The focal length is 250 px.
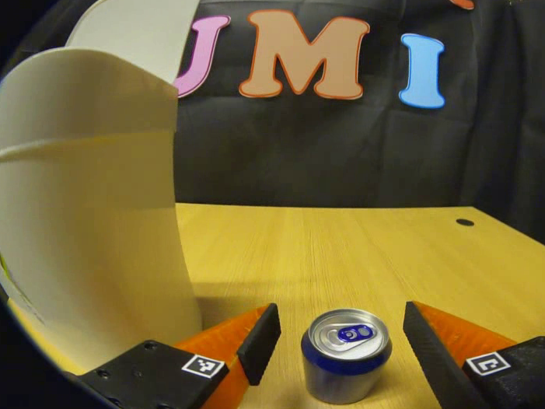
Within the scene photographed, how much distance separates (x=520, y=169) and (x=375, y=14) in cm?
67.8

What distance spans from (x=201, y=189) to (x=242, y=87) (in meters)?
0.343

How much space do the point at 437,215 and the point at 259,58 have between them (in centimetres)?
70.2

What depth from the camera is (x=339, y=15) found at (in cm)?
47.8

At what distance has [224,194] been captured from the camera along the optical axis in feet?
2.340

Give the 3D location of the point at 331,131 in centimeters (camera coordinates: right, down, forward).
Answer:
(15.3, -22.3, 62.3)

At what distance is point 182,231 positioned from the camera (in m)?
0.519

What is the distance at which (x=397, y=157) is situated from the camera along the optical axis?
0.628 m

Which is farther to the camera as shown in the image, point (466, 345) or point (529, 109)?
point (529, 109)

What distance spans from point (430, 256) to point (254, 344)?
410 mm

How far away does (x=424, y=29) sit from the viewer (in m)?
0.449

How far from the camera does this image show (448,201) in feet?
1.984

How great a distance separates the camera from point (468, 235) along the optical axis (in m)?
0.442

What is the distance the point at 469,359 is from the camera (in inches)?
2.05

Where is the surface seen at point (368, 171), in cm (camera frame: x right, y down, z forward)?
(27.1, -10.8, 65.7)

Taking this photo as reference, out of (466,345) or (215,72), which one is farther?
(215,72)
